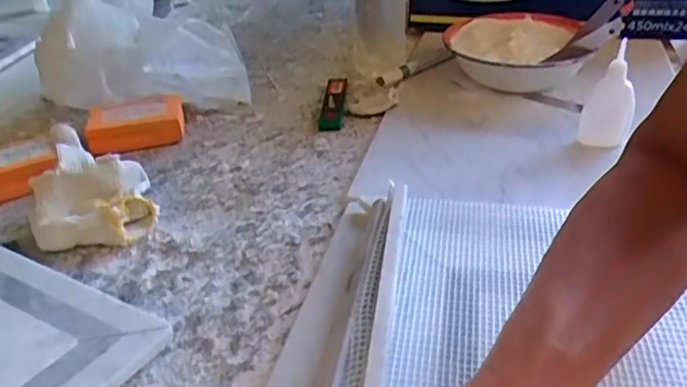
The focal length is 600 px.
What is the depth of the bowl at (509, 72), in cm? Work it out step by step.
Edges: (452, 52), (595, 52)
True span ≈ 16.0 cm
Apparent span = 595 − 452 = 143 px
Depth = focal length × true span ÷ apparent span = 600 × 16.0 ÷ 143 = 67.1 cm
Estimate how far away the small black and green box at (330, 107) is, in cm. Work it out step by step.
Edges: (336, 78), (328, 131)
True span ≈ 5.9 cm
Apparent span = √((336 − 328)² + (131 − 78)²) = 54 px
Depth = focal length × true span ÷ apparent span = 600 × 5.9 ÷ 54 = 65.6 cm
